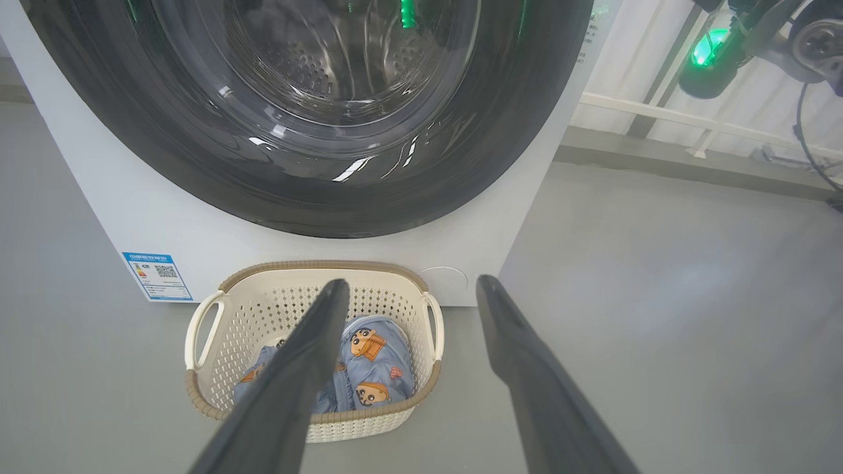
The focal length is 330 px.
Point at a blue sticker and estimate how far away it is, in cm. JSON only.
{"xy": [156, 274], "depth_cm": 46.8}
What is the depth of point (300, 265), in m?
0.477
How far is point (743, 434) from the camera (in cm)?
51.1
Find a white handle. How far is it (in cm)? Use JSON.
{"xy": [218, 298], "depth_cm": 40.6}
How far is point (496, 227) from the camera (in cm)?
48.3
